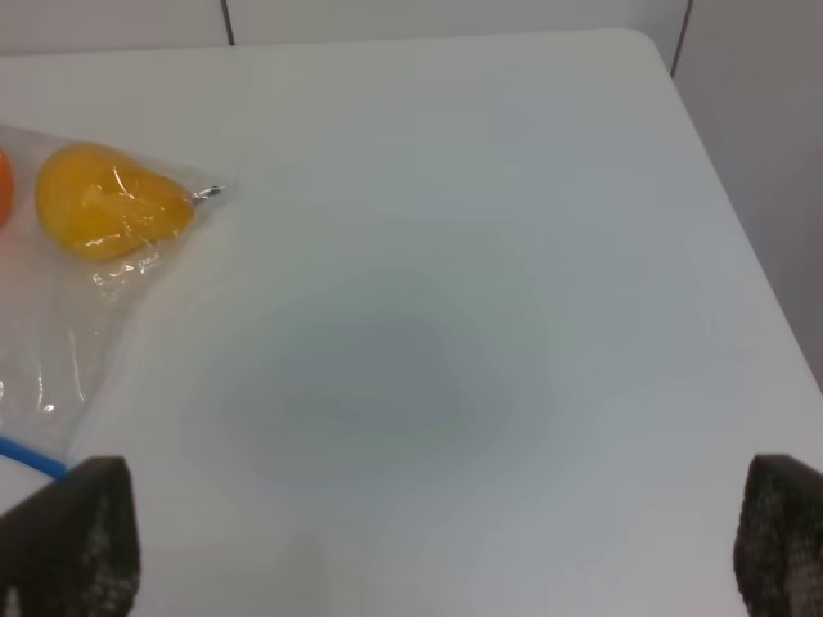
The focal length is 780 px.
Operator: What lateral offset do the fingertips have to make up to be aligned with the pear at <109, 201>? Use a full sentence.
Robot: Centering the tool tip on the pear at <109, 201> calls for a sideways translation of 7 inches left.
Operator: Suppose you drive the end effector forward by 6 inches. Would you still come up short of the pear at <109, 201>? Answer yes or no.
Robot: Yes
